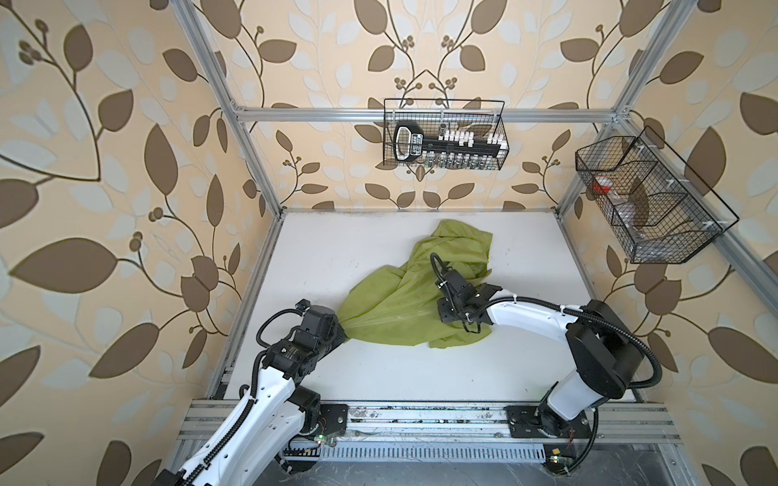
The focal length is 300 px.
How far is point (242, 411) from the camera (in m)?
0.48
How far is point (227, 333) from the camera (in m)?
0.95
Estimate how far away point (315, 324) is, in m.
0.62
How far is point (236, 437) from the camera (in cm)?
45.5
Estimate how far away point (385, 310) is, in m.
0.85
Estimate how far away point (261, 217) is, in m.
1.17
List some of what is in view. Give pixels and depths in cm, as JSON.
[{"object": "aluminium base rail", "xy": [368, 423], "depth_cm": 76.8}]
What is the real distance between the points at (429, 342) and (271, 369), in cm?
46.4
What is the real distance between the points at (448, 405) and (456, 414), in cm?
2.9
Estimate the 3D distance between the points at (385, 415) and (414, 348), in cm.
18.3
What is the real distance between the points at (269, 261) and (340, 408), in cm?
58.1
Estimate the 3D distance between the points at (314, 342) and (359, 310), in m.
0.26
